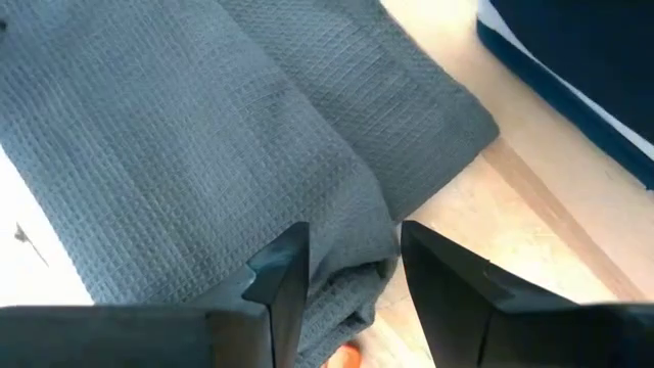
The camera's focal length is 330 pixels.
In the camera's picture, would you move the gripper up or down to point at the cloth near (200, 131)?
Options: down | up
Answer:
up
How far laterally do the gripper fingers have to travel to be aligned with the cloth near (200, 131)?
Options: 6.7 centimeters to the right | 6.7 centimeters to the left
Answer:
6.7 centimeters to the left
How far forward, along the gripper's axis, is the cloth near (200, 131) from the tips of the jaws?
Options: 5.3 centimeters | 17.7 centimeters | 32.6 centimeters | 9.7 centimeters
Answer:
5.3 centimeters
